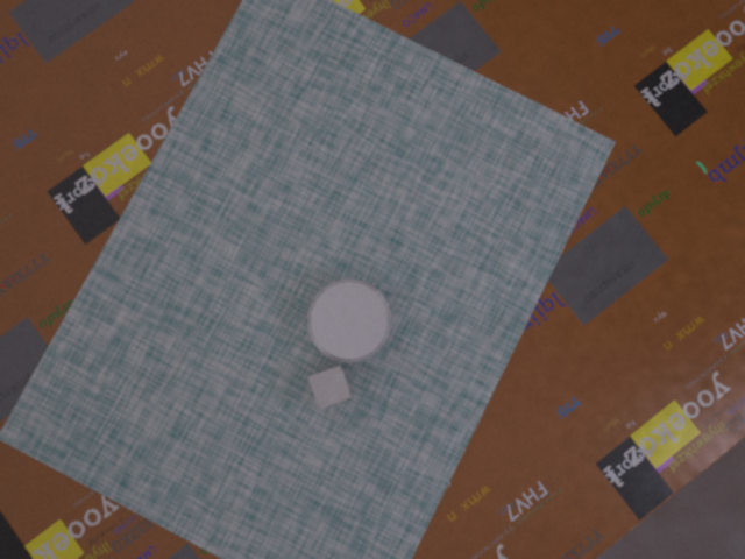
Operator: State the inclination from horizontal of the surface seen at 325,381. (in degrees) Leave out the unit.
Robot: 0
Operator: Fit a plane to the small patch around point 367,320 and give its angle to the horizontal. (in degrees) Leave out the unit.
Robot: 0
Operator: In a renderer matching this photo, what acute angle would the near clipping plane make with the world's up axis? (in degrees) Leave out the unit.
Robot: 85
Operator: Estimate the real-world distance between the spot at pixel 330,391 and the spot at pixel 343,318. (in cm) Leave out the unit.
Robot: 7
